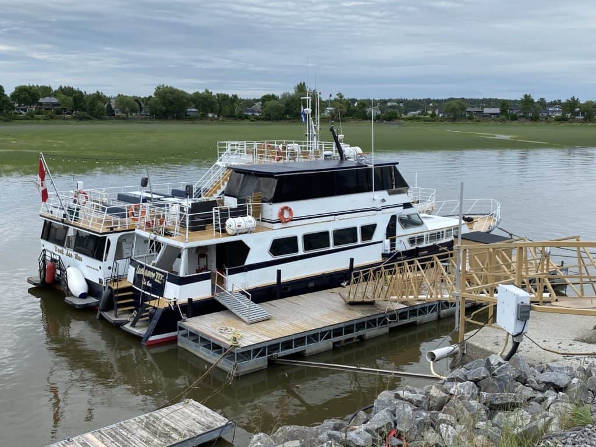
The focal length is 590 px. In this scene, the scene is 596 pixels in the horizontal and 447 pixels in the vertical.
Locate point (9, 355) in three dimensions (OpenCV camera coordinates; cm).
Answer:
(-745, 340, 1525)

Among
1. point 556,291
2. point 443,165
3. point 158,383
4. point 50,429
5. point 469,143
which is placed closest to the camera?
point 50,429

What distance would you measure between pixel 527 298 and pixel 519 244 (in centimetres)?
136

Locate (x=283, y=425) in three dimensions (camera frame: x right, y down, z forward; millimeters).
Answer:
(-295, 4178, 12234)

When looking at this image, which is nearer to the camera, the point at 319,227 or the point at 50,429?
the point at 50,429

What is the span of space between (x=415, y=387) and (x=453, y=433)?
5.06 m

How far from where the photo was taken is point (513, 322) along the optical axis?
10.5 m

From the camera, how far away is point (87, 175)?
1799 inches

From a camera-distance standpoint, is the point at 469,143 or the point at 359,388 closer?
the point at 359,388

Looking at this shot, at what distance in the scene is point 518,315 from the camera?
406 inches

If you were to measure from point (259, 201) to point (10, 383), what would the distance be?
799 cm

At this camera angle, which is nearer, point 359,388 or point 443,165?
point 359,388

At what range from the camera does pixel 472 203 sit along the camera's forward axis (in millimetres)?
35844

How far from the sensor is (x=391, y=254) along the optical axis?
19.6 meters

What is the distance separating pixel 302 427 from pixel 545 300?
5.54m

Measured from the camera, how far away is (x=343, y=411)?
12711mm

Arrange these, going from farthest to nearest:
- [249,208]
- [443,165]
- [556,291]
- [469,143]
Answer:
[469,143], [443,165], [556,291], [249,208]

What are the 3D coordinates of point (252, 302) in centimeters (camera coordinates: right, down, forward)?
(-122, 215, 1598)

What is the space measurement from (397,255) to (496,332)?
20.6 ft

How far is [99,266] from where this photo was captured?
1791cm

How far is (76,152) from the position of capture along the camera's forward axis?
201 feet

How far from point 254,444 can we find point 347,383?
15.1 ft

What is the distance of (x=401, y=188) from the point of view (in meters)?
20.1
